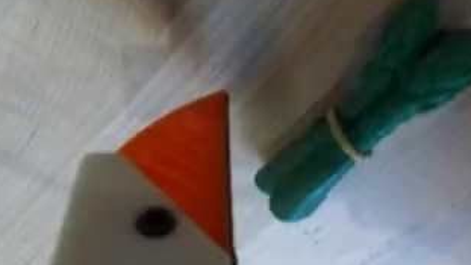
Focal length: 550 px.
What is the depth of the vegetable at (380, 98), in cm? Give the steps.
Actual span ≈ 9.0 cm
Endpoints: (270, 209), (450, 29)
Span in pixels = sqrt((450 - 270)^2 + (209 - 29)^2) = 255 px
Depth = focal length * actual span / span in pixels = 550 * 9.0 / 255 = 19.4 cm
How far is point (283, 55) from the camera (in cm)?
19.9
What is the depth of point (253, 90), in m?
0.21
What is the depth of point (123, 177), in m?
0.14
